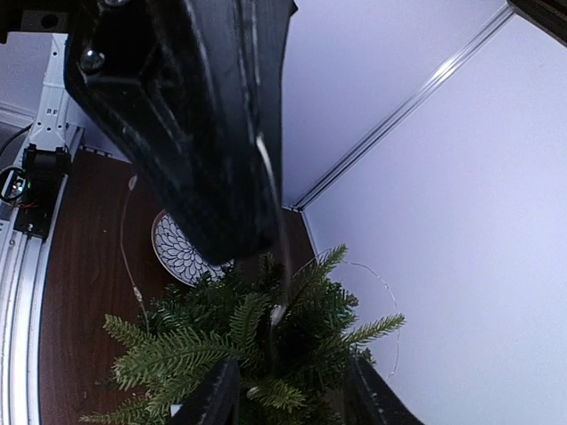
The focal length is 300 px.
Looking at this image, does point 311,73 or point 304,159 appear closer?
point 311,73

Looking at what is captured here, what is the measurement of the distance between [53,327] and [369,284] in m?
0.735

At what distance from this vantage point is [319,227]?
97.6cm

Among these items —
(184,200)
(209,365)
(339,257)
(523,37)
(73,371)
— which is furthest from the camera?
(523,37)

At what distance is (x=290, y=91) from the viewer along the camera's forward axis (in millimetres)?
690

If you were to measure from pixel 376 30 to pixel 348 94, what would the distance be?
0.623ft

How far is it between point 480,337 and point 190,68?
0.718 metres

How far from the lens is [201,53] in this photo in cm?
4.2

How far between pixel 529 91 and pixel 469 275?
1.552 feet

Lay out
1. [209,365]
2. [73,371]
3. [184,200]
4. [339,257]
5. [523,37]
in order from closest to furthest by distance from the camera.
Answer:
[184,200] < [209,365] < [339,257] < [73,371] < [523,37]

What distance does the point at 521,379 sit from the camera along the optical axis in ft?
1.385

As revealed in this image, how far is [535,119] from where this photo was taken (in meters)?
0.507

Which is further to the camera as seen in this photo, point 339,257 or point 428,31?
point 428,31

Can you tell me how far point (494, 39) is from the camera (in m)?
0.598

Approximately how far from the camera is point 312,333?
215mm

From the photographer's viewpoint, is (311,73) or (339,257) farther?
(311,73)

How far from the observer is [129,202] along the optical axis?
602mm

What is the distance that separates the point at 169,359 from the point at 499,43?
95.3 cm

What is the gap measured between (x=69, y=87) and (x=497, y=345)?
0.739 metres

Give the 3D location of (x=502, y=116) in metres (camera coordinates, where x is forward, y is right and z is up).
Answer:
(0.577, 0.533, 0.234)

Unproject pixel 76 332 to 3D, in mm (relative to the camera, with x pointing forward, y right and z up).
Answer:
(381, -333, -193)

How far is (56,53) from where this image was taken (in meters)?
0.287

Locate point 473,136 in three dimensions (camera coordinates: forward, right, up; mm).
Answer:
(635, 474, 188)
